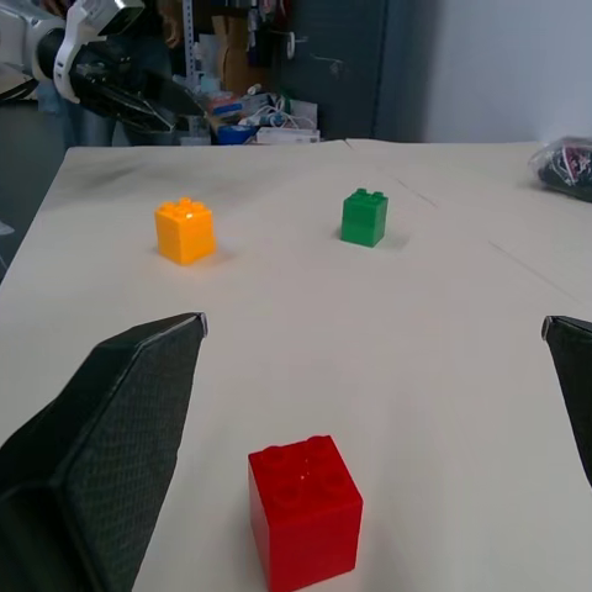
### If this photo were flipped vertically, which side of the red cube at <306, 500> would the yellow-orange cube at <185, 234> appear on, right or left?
left

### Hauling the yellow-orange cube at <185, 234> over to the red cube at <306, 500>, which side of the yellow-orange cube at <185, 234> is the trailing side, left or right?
left

